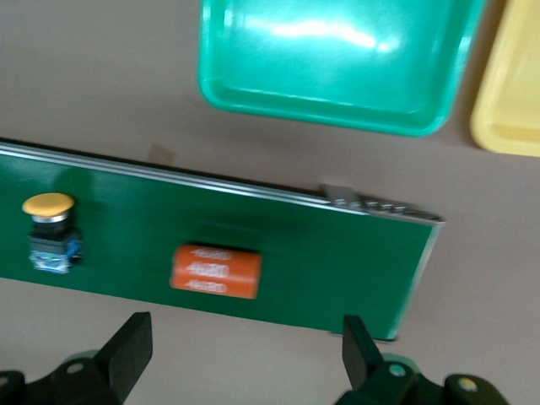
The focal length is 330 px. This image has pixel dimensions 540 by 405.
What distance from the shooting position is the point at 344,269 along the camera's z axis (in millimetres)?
343

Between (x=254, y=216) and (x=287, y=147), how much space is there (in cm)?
9.4

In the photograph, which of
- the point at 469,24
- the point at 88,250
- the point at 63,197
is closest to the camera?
the point at 469,24

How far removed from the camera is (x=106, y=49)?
0.338 meters

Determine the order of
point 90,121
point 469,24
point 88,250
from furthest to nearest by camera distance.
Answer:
point 90,121 → point 88,250 → point 469,24

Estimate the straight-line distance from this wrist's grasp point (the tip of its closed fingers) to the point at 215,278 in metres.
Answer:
0.156

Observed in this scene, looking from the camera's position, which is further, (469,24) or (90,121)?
(90,121)

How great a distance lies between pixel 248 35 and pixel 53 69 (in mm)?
214

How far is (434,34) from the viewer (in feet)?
1.040

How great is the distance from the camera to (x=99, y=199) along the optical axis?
1.059ft

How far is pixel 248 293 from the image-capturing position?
0.320 m

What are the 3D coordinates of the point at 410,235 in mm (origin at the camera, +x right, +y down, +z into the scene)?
(140, 32, 329)

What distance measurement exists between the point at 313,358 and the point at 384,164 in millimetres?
302

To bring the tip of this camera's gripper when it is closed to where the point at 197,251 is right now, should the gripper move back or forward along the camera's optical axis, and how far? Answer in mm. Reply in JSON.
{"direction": "forward", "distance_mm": 156}

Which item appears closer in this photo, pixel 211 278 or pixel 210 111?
pixel 211 278

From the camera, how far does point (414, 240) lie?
331 mm

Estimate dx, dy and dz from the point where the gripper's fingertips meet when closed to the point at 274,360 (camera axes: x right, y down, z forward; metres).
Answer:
(0.015, 0.175, 0.322)

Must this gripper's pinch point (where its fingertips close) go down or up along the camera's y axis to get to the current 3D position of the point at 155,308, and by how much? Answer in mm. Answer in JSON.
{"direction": "down", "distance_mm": 87}

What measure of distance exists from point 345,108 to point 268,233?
154 mm

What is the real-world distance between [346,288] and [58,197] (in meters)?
0.309

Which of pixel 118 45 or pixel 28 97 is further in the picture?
pixel 28 97

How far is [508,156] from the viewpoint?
1.173 ft

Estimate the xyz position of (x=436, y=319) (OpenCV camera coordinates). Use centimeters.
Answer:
(22.5, 15.8, 44.4)

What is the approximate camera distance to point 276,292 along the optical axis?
0.353 metres

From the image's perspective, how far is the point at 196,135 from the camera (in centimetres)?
36.7

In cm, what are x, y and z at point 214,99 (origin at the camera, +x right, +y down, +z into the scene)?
(-5.8, -10.5, 32.8)
